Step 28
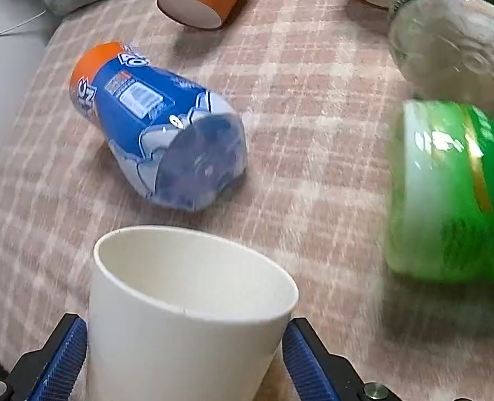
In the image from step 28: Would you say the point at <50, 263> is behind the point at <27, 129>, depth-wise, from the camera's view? no
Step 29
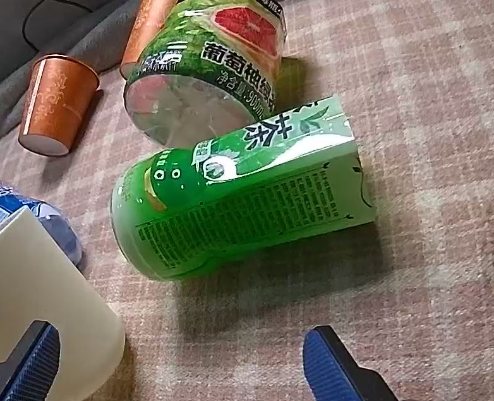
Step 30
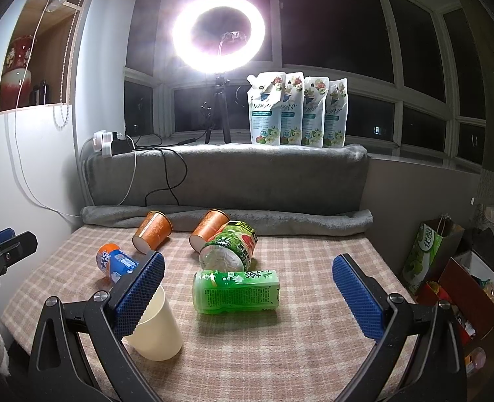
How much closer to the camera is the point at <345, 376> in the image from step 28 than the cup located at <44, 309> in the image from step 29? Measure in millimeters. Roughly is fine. 68 mm
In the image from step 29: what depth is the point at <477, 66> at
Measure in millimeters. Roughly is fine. ~188 mm
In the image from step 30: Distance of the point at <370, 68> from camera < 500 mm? no
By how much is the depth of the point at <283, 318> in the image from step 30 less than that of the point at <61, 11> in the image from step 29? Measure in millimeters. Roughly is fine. 103 mm
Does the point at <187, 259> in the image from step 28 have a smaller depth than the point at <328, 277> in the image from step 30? yes
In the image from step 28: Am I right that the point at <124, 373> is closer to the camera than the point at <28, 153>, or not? yes
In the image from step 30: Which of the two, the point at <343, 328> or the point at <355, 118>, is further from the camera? the point at <355, 118>
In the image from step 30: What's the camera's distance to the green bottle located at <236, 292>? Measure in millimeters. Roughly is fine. ~243 mm
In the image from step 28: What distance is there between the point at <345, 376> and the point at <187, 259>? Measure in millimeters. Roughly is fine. ~79 mm
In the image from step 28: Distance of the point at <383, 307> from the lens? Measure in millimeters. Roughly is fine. ~137 mm
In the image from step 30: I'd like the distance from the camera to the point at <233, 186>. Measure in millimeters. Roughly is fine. ~478 mm
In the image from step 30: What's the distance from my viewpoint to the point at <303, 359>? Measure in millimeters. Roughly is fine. ~183 mm
